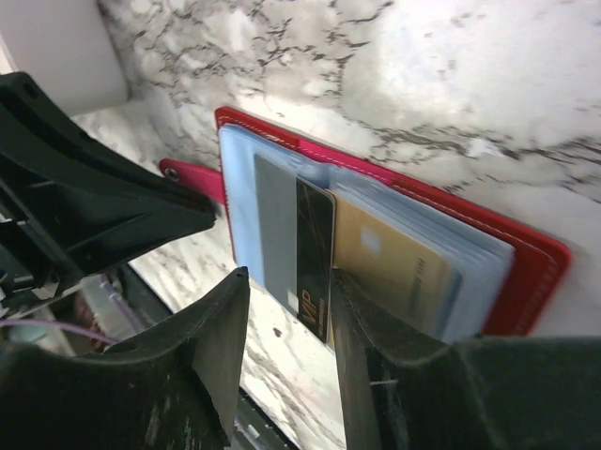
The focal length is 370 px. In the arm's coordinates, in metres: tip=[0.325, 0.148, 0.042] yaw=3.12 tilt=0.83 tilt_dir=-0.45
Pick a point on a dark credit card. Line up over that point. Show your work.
Dark credit card: pixel (315, 203)
Going straight down, the gripper lands at: (315, 259)
Gap right in the image: about 0.001 m
Gap up in the image: about 0.027 m
Image right, in the arm's axes = (cos(yaw), sin(yaw)) = (cos(3.12), sin(3.12)) = (-1.000, 0.022)
Image up, in the arm's axes = (-sin(yaw), cos(yaw)) = (-0.022, -1.000)
Move = gap right * image right + gap up * image up = 0.001 * (-1.000, 0.022) + 0.027 * (-0.022, -1.000) = (-0.002, -0.027) m
New position = tip + move = (0.325, 0.148) + (-0.002, -0.027) = (0.323, 0.121) m
Distance to move = sqrt((-0.002)^2 + (-0.027)^2) = 0.027 m
Lined up to begin with (within 0.02 m)? 0.027 >= 0.02, so no
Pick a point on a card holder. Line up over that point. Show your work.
Card holder: pixel (543, 260)
Going straight down, the gripper lands at: (315, 259)
Gap right in the image: about 0.076 m
Gap up in the image: about 0.032 m
Image right, in the arm's axes = (cos(yaw), sin(yaw)) = (cos(3.12), sin(3.12)) = (-1.000, 0.022)
Image up, in the arm's axes = (-sin(yaw), cos(yaw)) = (-0.022, -1.000)
Move = gap right * image right + gap up * image up = 0.076 * (-1.000, 0.022) + 0.032 * (-0.022, -1.000) = (-0.077, -0.030) m
New position = tip + move = (0.325, 0.148) + (-0.077, -0.030) = (0.248, 0.118) m
Distance to move = sqrt((-0.077)^2 + (-0.030)^2) = 0.083 m
Lined up to begin with (within 0.02 m)? 0.083 >= 0.02, so no
